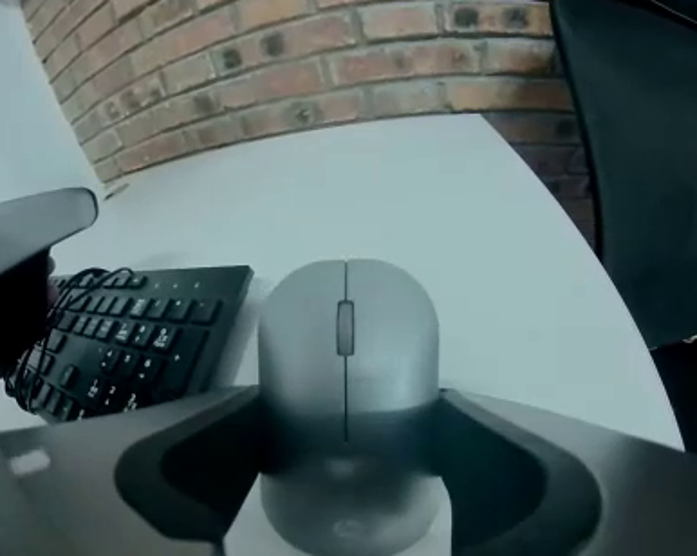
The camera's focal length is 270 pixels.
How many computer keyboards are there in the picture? One keyboard
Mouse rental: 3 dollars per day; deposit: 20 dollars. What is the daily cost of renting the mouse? Renting the mouse costs 3 dollars per day.
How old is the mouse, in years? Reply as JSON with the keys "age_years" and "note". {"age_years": null, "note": "The age of the mouse can't be told from the photo."}
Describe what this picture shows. A grey computer mouse sits between the dark jaws of a gripper over a white desk, with a black keyboard and its coiled cable to the left and a brick wall behind.
What distance is the grey mouse at <343, 349> from the camera at (inches)? Answer in JSON. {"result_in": 3.1}
